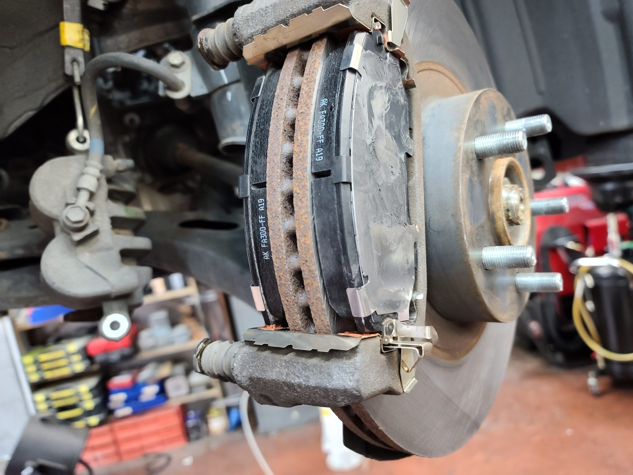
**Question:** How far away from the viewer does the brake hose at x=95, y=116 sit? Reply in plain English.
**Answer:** The estimated depth of the brake hose at x=95, y=116 from the camera is 31.1 centimeters.

